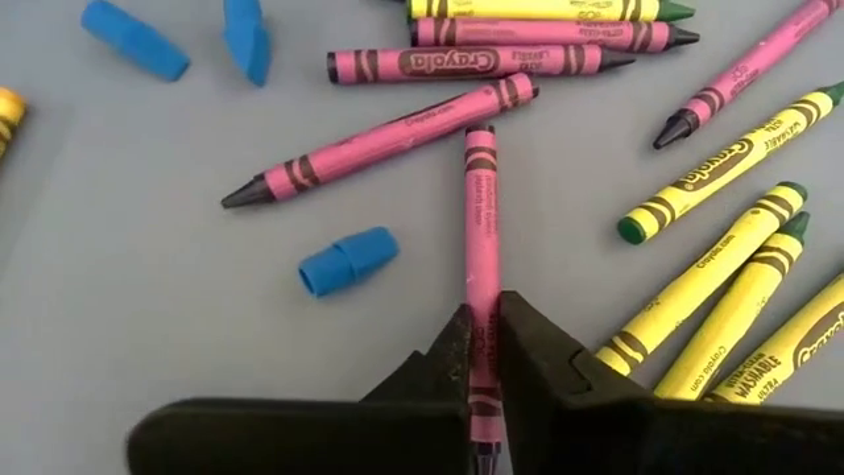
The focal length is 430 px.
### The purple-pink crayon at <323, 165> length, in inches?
Approximately 3.5 inches

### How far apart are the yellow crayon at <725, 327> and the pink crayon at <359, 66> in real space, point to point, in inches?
Approximately 4.6 inches

